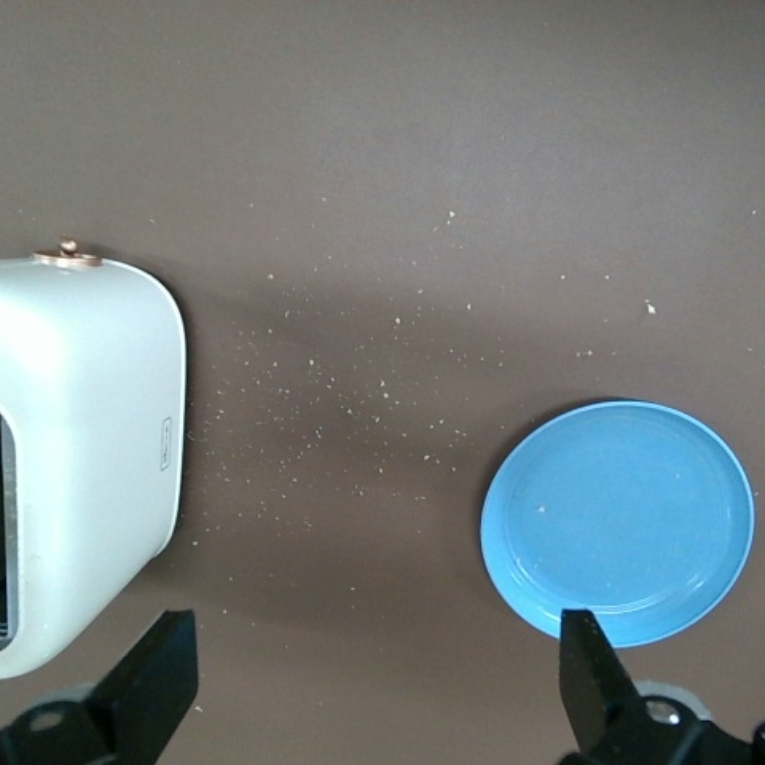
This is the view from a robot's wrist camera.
In the photo, compared with the blue plate at <617, 517>, is the white toaster at <43, 357> down or up?

up

If the camera-carrying gripper advances 80 mm, do the fingertips travel past the point even with the white toaster at <43, 357>? Yes or no?

No.

Which direction, right or left, would a robot push the white toaster at <43, 357> to get it to the blue plate at <617, 517>?

right

Imagine the robot picked up the blue plate at <617, 517> and placed it at the white toaster at <43, 357>. Would it have moved the object closer to the camera or farther from the camera?

closer

